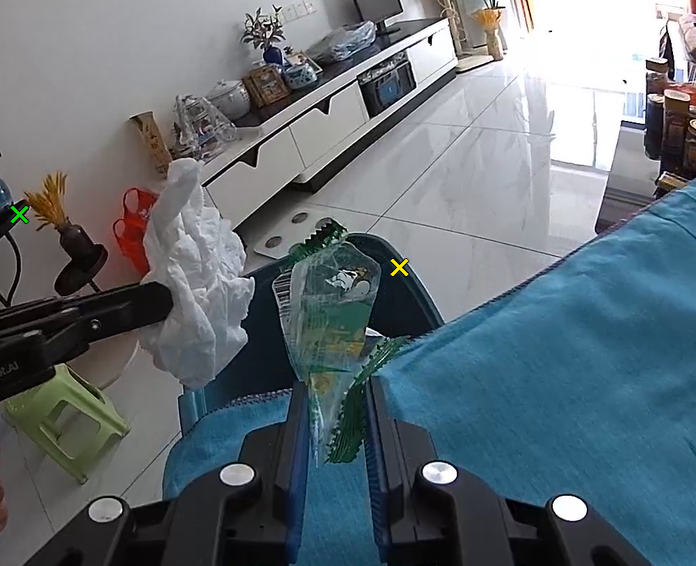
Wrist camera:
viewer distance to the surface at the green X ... 994 mm
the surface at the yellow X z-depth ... 322 mm
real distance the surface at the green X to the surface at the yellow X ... 1238 mm
